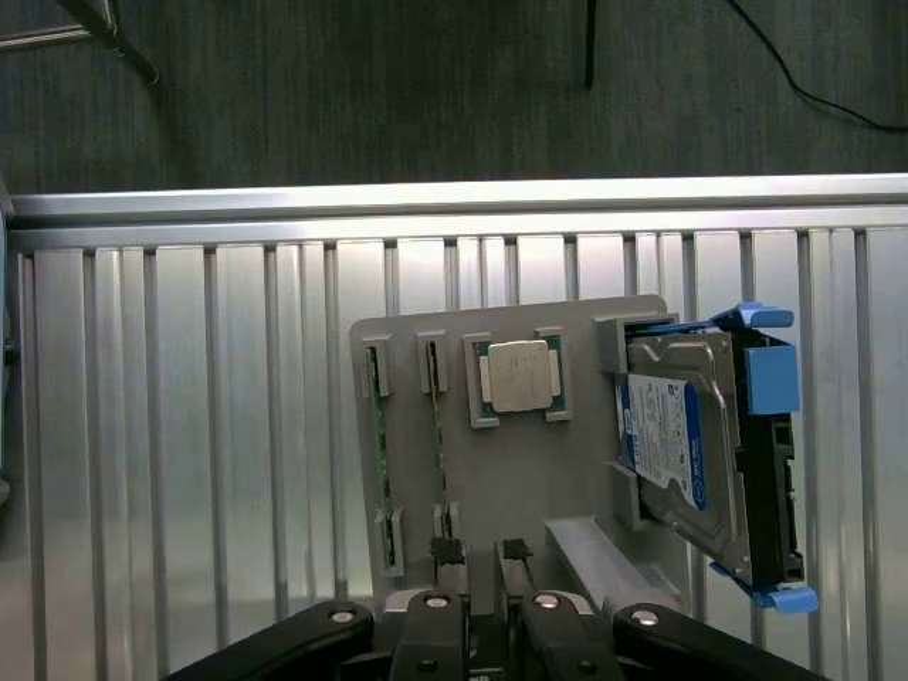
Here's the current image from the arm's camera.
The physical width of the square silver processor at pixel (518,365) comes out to 1.5 in.
